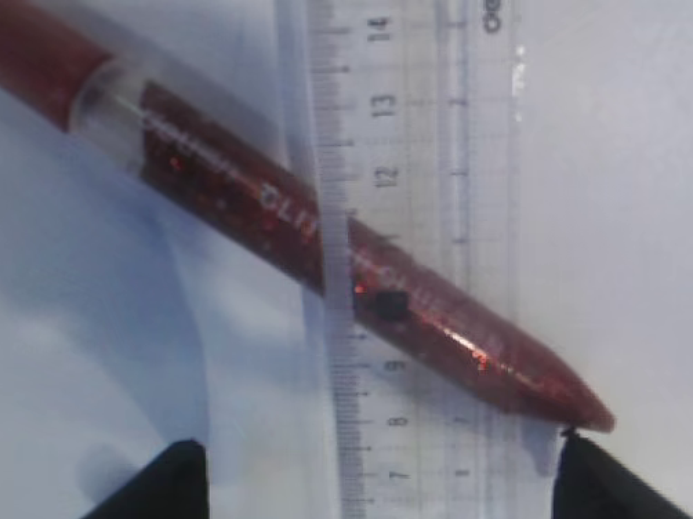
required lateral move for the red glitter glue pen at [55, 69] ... left
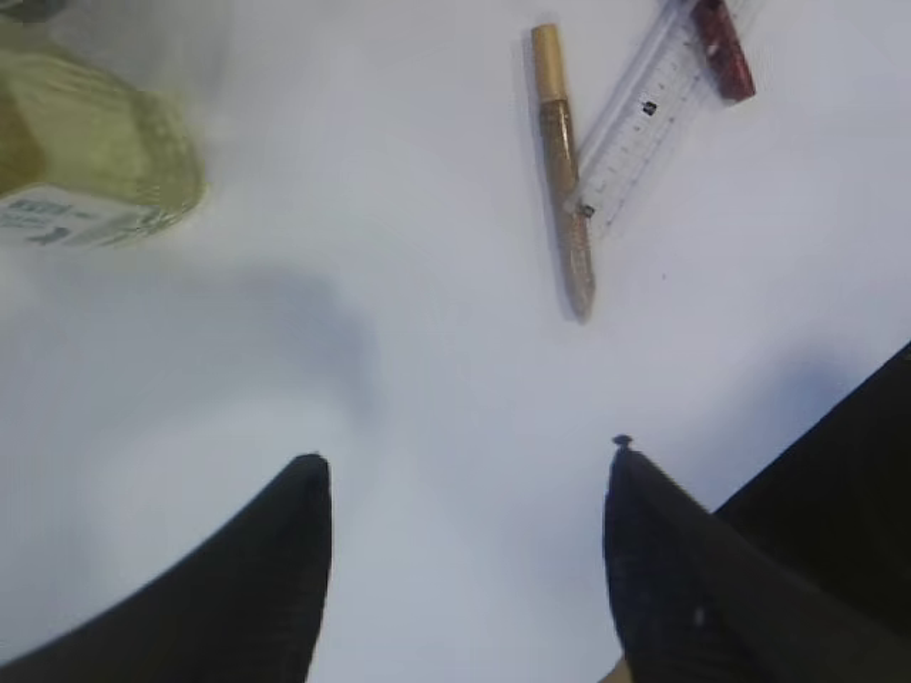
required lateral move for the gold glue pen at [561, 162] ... right
